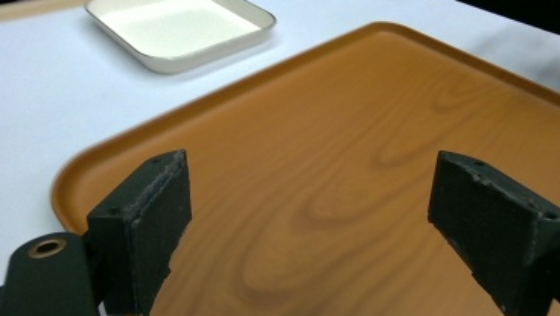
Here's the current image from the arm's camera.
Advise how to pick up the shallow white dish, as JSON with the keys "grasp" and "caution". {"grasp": "pinch one side wall at the rim", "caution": "grip gently and keep it level"}
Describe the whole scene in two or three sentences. A large brown tray with a wood-grain pattern and a raised rim lies on a white surface. Behind it sits a shallow white dish with a dark edge. Two dark, worn gripper fingers reach in from the left and right over the tray.
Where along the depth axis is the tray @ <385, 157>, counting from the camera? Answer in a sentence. It's roughly 0.239 metres from the lens.
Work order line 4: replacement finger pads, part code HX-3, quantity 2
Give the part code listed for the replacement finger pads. The part code is HX-3.
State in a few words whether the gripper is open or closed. Open, with nothing held.
